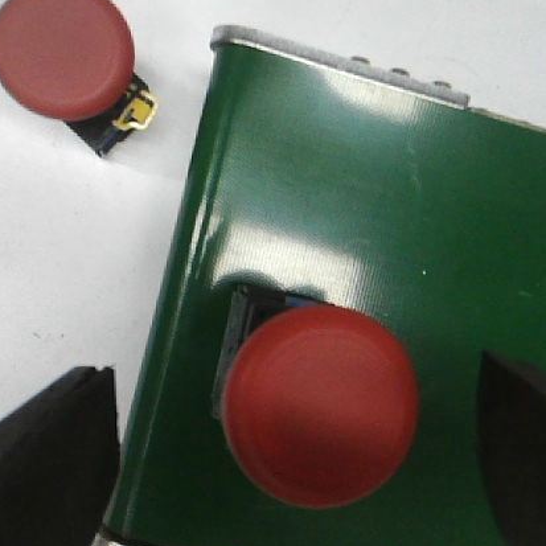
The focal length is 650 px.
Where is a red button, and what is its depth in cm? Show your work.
Pixel: (320, 401)
Edge pixels: (319, 306), (319, 507)
Span in the image = 507 - 306 = 201 px
Physical span ≈ 3.8 cm
Depth = focal length * physical span / span in the image = 650 * 3.8 / 201 = 12.3 cm
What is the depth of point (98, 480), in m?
0.107
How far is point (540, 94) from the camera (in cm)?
28.4
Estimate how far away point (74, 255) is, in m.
0.255
